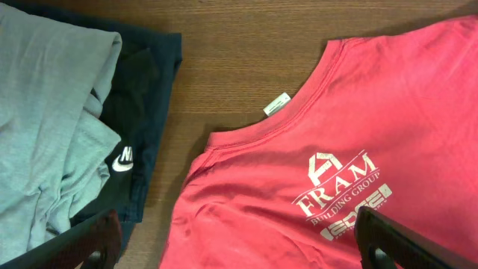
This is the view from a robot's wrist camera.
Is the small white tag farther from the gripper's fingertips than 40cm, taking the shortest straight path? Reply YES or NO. NO.
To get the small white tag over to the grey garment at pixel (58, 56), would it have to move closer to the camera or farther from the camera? closer
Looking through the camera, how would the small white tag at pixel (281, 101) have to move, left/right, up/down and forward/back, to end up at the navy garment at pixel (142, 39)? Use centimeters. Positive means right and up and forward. -14.5, 5.4, -4.6
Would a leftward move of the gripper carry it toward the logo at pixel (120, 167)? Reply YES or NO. YES.
